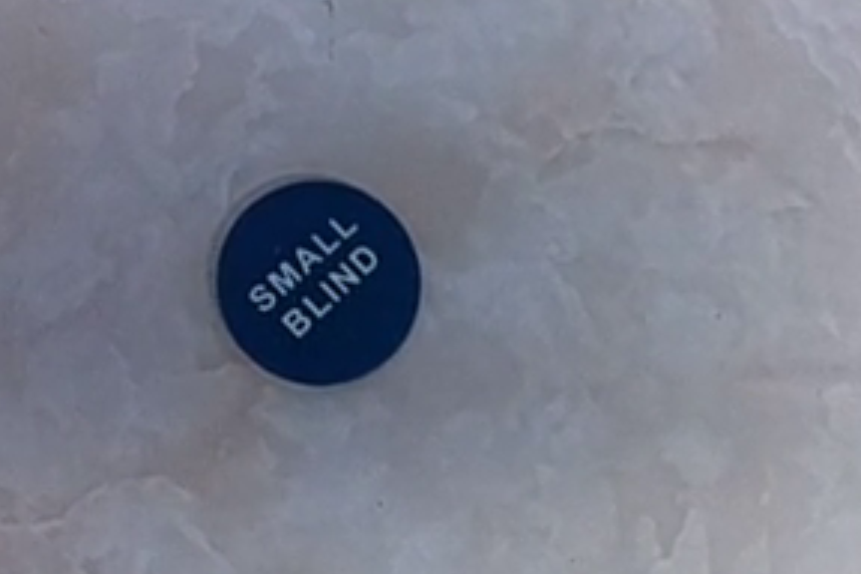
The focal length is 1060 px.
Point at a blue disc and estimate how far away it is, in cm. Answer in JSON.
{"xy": [318, 267], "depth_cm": 24.3}
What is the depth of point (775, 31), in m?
0.305
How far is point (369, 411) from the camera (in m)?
0.239
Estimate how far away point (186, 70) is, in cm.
25.3
